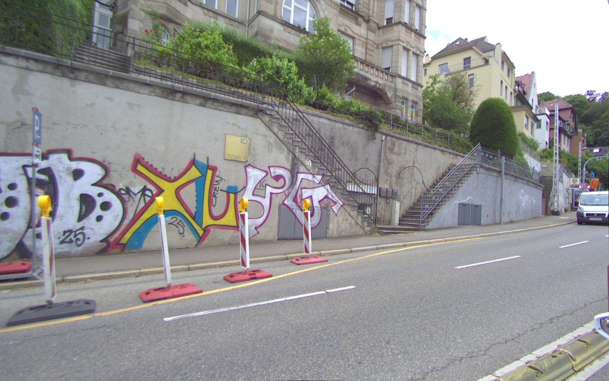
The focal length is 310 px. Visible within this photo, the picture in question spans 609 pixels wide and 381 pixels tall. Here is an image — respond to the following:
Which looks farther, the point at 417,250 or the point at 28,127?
the point at 417,250

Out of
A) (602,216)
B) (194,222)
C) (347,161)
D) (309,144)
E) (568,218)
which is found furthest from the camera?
(568,218)

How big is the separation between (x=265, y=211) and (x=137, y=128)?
4143 mm

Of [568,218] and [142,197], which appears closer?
[142,197]

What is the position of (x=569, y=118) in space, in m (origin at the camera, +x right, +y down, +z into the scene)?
(63.72, -17.19, 75.72)

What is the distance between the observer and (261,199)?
978 cm

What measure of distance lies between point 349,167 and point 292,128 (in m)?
3.22

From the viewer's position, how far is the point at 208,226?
8906 millimetres

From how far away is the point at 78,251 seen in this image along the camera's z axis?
7.37 meters

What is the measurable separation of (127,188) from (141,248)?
150 centimetres

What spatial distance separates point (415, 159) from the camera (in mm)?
16370

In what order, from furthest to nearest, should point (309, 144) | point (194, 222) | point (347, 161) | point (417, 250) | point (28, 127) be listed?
point (347, 161) > point (309, 144) > point (417, 250) > point (194, 222) > point (28, 127)

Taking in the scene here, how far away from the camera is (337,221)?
11.4 metres

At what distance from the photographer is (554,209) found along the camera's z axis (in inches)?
1074

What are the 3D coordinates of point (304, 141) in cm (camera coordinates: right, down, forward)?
(-10, -195, 1229)

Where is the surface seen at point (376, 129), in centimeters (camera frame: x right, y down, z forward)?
(318, -279, 1424)

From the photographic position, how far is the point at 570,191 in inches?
1407

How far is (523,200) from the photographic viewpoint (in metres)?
22.0

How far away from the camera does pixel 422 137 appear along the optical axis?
17242 mm

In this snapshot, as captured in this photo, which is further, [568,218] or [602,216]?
[568,218]

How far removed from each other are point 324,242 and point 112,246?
578cm

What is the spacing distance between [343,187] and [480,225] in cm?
873

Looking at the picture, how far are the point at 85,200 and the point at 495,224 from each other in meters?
17.9
